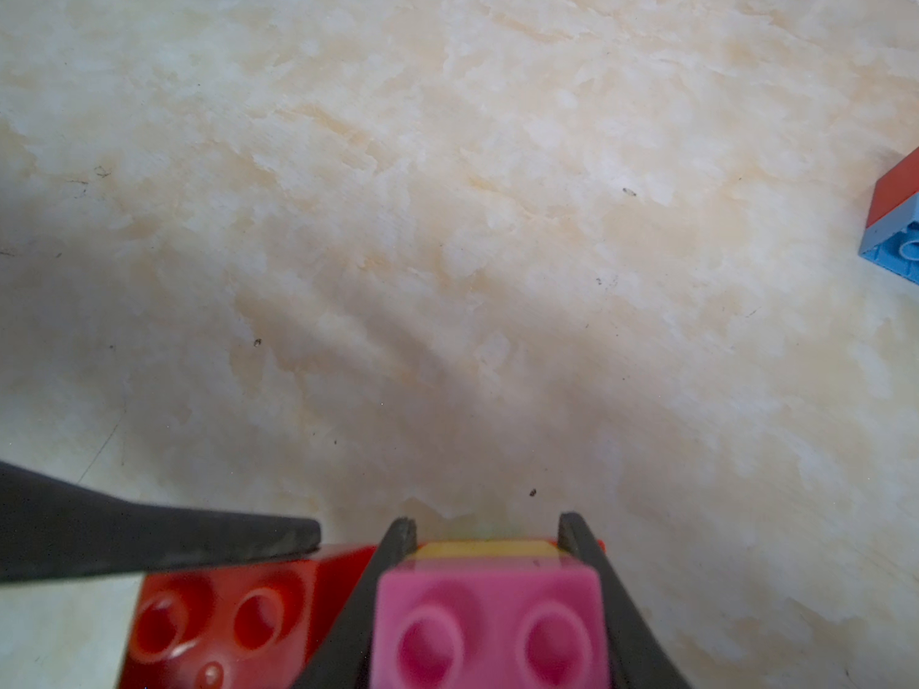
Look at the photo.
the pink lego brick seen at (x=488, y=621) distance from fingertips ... 1.6 inches.
